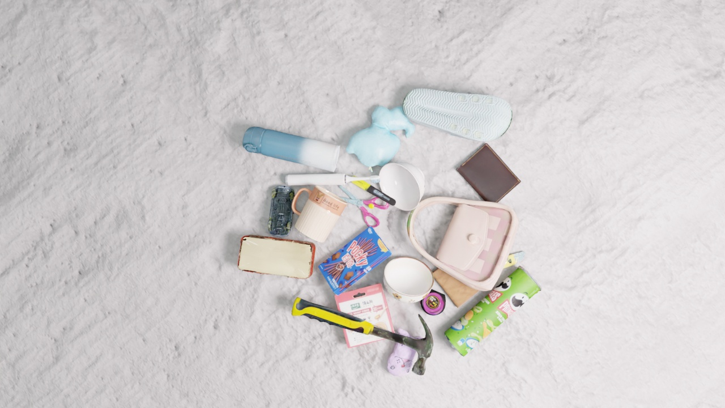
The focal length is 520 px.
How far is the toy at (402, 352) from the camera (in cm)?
119.2
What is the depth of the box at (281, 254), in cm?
118.8
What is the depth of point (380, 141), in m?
1.174
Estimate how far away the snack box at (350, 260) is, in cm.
118.6
